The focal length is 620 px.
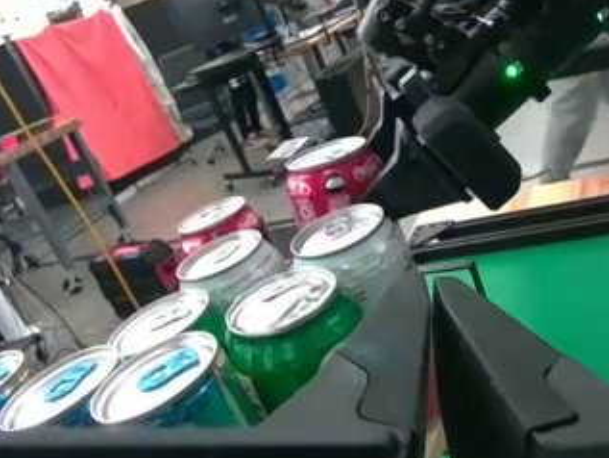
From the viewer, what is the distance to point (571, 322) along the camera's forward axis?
60.6 cm

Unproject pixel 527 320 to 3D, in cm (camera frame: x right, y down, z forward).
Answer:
(23.5, 9.6, 64.0)

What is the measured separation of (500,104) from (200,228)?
0.216 metres

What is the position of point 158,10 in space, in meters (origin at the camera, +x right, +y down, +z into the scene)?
(-1.175, -1.777, 5.109)

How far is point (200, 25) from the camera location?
4.131m

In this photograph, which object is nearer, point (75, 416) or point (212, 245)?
point (75, 416)

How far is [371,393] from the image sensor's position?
65mm

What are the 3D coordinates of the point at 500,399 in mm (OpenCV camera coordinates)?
(21, 18, 65)

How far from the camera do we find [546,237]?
2.483 feet

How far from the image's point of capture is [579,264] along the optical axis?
2.248ft

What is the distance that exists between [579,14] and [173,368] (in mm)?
281

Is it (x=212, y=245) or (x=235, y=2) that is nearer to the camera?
(x=212, y=245)

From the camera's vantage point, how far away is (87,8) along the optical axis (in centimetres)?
541.6

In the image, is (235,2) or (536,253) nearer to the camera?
(536,253)

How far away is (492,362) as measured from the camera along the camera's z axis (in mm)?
71

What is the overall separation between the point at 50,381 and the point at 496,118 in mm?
270

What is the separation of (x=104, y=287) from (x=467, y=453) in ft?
11.695

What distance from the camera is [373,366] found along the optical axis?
72 millimetres

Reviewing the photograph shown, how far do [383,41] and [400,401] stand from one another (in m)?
0.309

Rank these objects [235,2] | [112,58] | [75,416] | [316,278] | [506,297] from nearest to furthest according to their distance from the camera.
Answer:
[75,416] → [316,278] → [506,297] → [235,2] → [112,58]

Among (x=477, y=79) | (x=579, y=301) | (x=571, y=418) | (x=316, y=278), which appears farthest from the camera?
(x=579, y=301)

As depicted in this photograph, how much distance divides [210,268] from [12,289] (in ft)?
12.664

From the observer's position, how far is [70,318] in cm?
369.0
